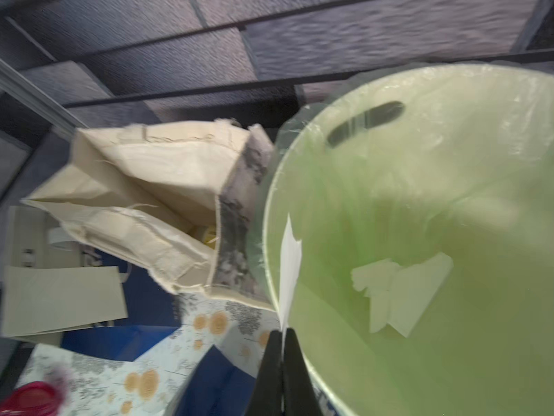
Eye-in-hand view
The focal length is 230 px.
Give me the depth of point x=353, y=16. Roughly is fine. Answer in a sentence.
=> The depth is 302 mm.
Give me the depth of point x=72, y=324. Roughly is fine. Answer in a sentence.
=> The depth is 304 mm.
Give me the depth of point x=110, y=98. Roughly is fine. Answer in a sentence.
=> The depth is 531 mm.
Give me the depth of point x=515, y=187. Roughly is fine. Answer in a sentence.
=> The depth is 219 mm.
Give me the depth of point x=212, y=182. Roughly is fine. Answer in a sentence.
=> The depth is 365 mm.
Give me the depth of point x=236, y=279. Roughly is fine. Answer in a sentence.
=> The depth is 195 mm.
